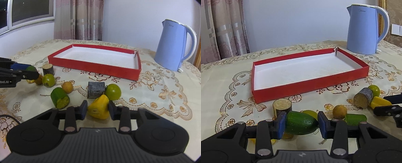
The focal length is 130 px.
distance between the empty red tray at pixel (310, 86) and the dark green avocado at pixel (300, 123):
0.16 m.
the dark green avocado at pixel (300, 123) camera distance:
0.13 m.
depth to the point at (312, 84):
0.29 m.
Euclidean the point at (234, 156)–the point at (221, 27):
0.98 m.
